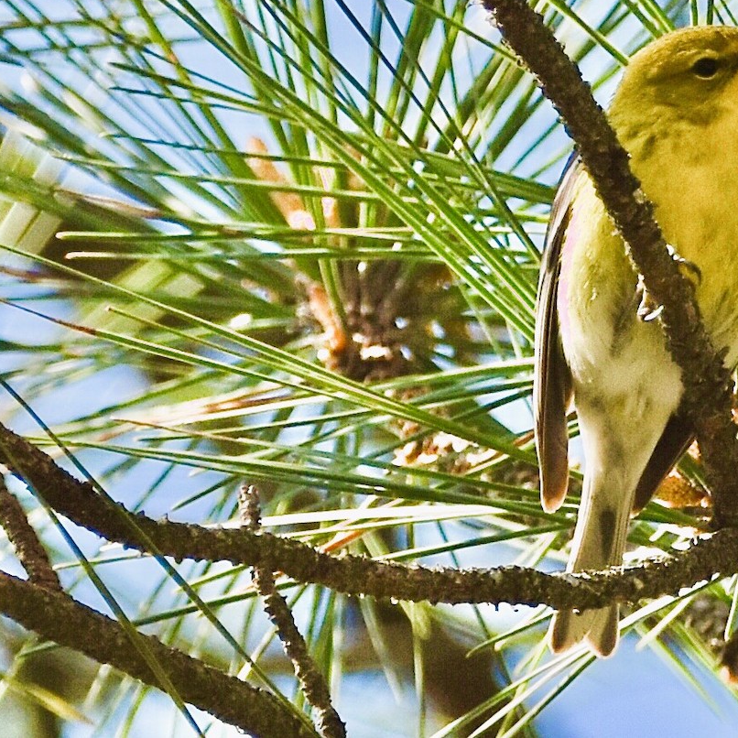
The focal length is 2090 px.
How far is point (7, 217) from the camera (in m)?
0.47
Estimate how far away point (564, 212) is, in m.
0.39
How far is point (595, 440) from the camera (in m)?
0.41
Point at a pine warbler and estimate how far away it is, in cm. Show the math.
Position in the image: (603, 294)
Edge pixels: (551, 645), (727, 30)
Apparent size = sqrt((727 - 551)^2 + (645 - 30)^2) = 640 px
True size: about 11.9 cm
Distance from the camera = focal length * true size / apparent size = 2090 * 11.9 / 640 = 38.9 cm
